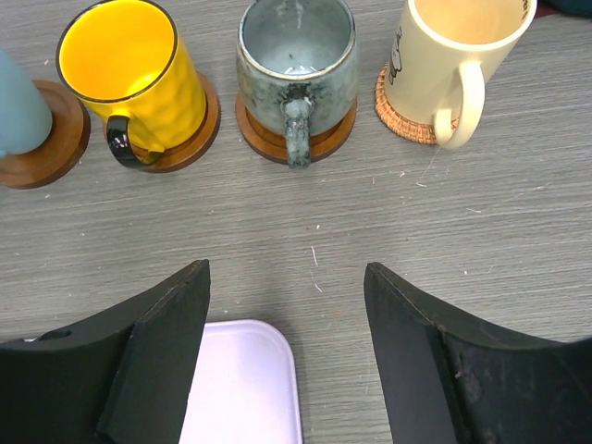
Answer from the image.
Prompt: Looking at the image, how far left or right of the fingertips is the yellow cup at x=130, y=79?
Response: Left: 5.6 inches

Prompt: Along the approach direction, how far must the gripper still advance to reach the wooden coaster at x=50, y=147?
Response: Approximately 7.4 inches

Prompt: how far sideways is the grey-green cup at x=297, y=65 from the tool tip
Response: Right: 0.3 inches

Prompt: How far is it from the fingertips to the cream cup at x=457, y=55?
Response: Approximately 7.3 inches

